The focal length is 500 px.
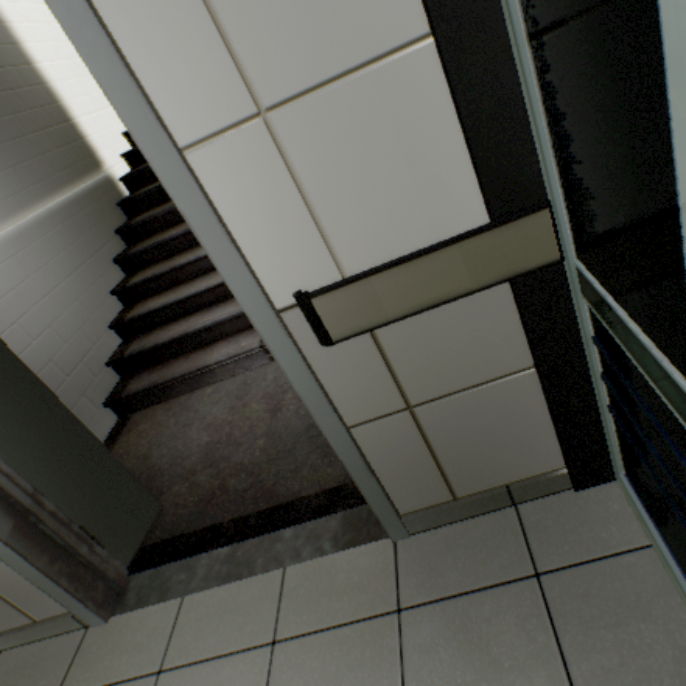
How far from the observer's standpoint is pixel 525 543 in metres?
1.77

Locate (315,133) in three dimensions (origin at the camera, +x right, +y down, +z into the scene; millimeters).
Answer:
(-65, -517, 1207)

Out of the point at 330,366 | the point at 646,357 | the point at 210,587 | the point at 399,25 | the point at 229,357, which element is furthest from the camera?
the point at 229,357

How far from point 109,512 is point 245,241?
1.86m

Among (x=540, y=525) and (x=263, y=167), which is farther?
(x=540, y=525)

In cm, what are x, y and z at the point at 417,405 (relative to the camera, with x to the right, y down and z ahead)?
(26, 21, 167)

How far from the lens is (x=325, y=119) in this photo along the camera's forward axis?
1.19 meters

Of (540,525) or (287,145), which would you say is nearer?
(287,145)

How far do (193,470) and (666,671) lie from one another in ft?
8.03

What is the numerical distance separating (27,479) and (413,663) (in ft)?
5.75

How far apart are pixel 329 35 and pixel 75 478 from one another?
2257mm

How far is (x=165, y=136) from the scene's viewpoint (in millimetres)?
1206

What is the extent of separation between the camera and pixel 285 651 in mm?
1882

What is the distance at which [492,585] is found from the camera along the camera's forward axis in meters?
1.71

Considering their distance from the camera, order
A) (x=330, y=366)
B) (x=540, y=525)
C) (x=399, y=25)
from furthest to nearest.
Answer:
1. (x=540, y=525)
2. (x=330, y=366)
3. (x=399, y=25)

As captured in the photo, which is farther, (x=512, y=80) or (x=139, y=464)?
(x=139, y=464)

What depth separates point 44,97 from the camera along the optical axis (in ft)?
14.7

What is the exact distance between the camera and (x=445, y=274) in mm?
1343

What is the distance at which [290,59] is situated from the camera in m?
1.12

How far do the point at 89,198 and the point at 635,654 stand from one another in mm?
4941

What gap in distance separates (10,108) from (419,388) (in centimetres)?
425

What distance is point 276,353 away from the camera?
154 centimetres

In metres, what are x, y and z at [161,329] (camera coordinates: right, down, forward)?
(-1.47, -0.13, 4.20)
